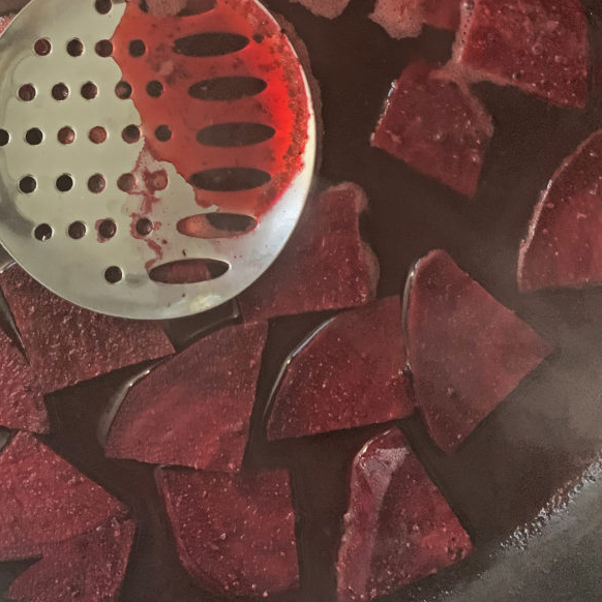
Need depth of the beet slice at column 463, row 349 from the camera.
Roughly 29.2 centimeters
